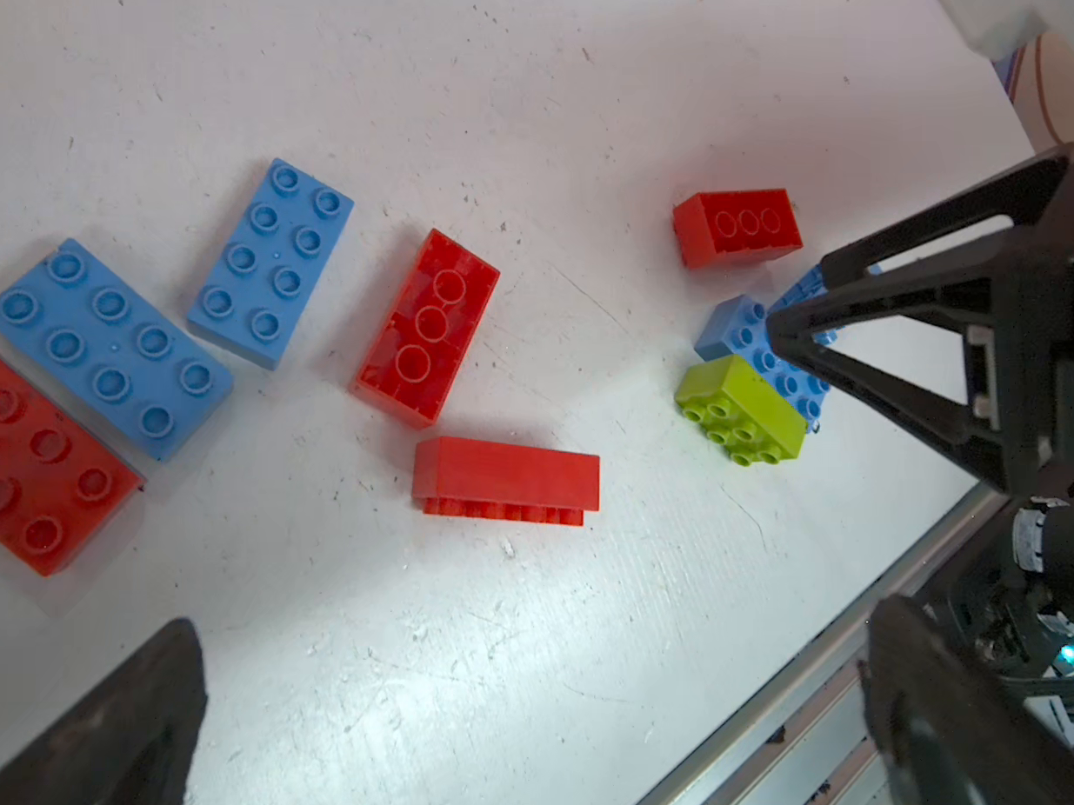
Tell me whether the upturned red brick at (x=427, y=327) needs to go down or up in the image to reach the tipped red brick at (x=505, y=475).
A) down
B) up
A

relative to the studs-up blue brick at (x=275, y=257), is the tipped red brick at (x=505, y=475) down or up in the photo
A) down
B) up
A

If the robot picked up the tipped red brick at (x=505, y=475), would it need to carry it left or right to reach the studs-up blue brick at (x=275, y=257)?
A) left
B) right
A

